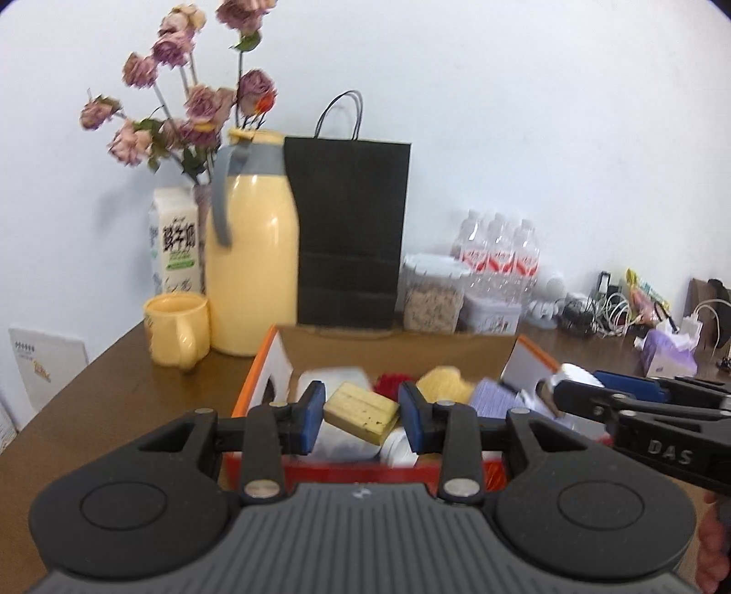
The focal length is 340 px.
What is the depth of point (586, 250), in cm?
70.8
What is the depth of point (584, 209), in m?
0.675
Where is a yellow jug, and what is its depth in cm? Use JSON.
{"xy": [252, 227], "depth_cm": 41.3}
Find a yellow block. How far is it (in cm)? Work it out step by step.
Pixel: (366, 415)
Edge pixels: (350, 434), (370, 391)
Apparent span = sqrt((370 - 350)**2 + (434 - 391)**2) = 47 px
Actual span ~ 2.0 cm
Distance from the camera = focal length * actual span / apparent span = 340 * 2.0 / 47 = 14.5 cm
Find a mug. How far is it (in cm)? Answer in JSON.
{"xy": [176, 318], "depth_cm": 38.4}
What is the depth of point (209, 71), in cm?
53.7
